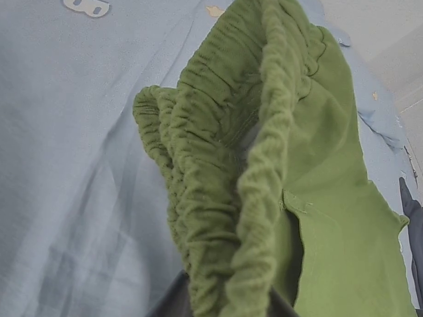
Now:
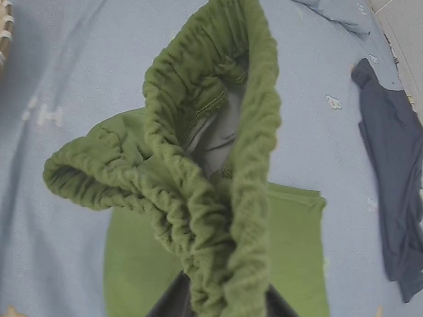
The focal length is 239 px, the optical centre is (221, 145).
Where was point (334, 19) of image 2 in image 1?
[379, 132]
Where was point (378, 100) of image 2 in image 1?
[419, 227]
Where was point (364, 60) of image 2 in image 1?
[401, 180]
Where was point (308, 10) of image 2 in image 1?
[361, 121]
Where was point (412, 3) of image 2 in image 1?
out of view
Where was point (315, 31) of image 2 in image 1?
[372, 149]
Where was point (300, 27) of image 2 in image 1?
[363, 145]
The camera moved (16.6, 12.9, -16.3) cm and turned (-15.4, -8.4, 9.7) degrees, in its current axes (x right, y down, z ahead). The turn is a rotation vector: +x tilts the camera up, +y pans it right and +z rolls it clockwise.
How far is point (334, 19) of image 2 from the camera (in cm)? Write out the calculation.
In image 1: (379, 132)
Lens distortion: too large to triangulate
Depth by eye ~ 68.2 cm
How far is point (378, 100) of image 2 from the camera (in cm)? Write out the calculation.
In image 1: (419, 227)
Lens distortion: too large to triangulate
Depth by eye ~ 60.5 cm
